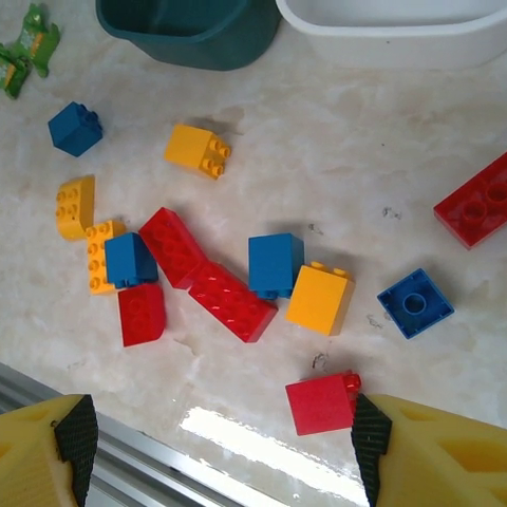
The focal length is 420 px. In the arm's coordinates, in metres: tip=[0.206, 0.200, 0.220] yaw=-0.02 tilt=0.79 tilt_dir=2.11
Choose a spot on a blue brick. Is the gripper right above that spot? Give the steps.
Blue brick: at (416, 305)
Where the gripper would land: (374, 365)
Offset right in the image ≈ 0.030 m
Offset up in the image ≈ 0.037 m
Image right, in the arm's axes = (cos(yaw), sin(yaw)) = (cos(-0.02), sin(-0.02)) = (1.000, -0.020)
Image up, in the arm's axes = (-sin(yaw), cos(yaw)) = (0.020, 1.000)
Move = offset right × image right + offset up × image up = 0.030 × (1.000, -0.020) + 0.037 × (0.020, 1.000) = (0.031, 0.036) m
New position = tip + move = (0.206, 0.200) + (0.031, 0.036) = (0.237, 0.236) m
Distance to move = √(0.031² + 0.036²) = 0.048 m
Lined up (within 0.02 m)? 0.048 ≥ 0.02, so no
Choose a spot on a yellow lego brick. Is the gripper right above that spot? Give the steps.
Yellow lego brick: at (322, 290)
Where the gripper would land: (374, 365)
Offset right in the image ≈ -0.024 m
Offset up in the image ≈ 0.048 m
Image right, in the arm's axes = (cos(yaw), sin(yaw)) = (cos(-0.02), sin(-0.02)) = (1.000, -0.020)
Image up, in the arm's axes = (-sin(yaw), cos(yaw)) = (0.020, 1.000)
Move = offset right × image right + offset up × image up = -0.024 × (1.000, -0.020) + 0.048 × (0.020, 1.000) = (-0.023, 0.048) m
New position = tip + move = (0.206, 0.200) + (-0.023, 0.048) = (0.183, 0.248) m
Distance to move = √((-0.023)² + 0.048²) = 0.053 m
Lined up (within 0.02 m)? 0.053 ≥ 0.02, so no
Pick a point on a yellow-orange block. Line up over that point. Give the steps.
Yellow-orange block: at (76, 194)
Where the gripper would land: (374, 365)
Offset right in the image ≈ -0.260 m
Offset up in the image ≈ 0.156 m
Image right, in the arm's axes = (cos(yaw), sin(yaw)) = (cos(-0.02), sin(-0.02)) = (1.000, -0.020)
Image up, in the arm's axes = (-sin(yaw), cos(yaw)) = (0.020, 1.000)
Move = offset right × image right + offset up × image up = -0.260 × (1.000, -0.020) + 0.156 × (0.020, 1.000) = (-0.257, 0.161) m
New position = tip + move = (0.206, 0.200) + (-0.257, 0.161) = (-0.051, 0.361) m
Distance to move = √((-0.257)² + 0.161²) = 0.303 m
Lined up before the move (within 0.02 m)? 0.303 ≥ 0.02, so no
